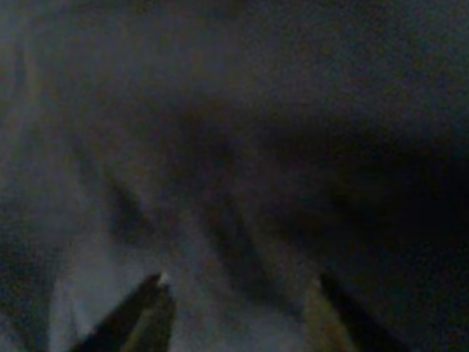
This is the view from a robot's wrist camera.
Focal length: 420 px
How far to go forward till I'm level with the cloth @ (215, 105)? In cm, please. 4.6cm.
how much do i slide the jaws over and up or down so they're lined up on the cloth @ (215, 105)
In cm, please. Left 0.7cm, up 2.9cm.
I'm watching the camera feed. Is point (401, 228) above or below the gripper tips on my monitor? Above.
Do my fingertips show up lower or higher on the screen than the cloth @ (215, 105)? Lower.
